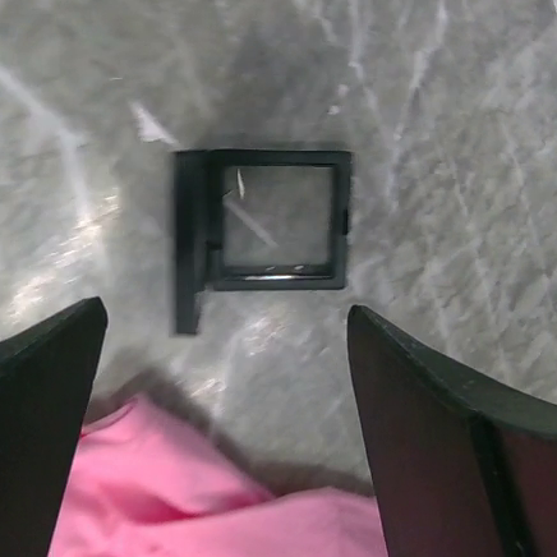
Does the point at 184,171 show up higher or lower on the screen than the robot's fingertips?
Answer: higher
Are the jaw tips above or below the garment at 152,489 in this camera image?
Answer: above
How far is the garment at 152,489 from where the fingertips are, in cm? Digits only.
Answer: 15.2
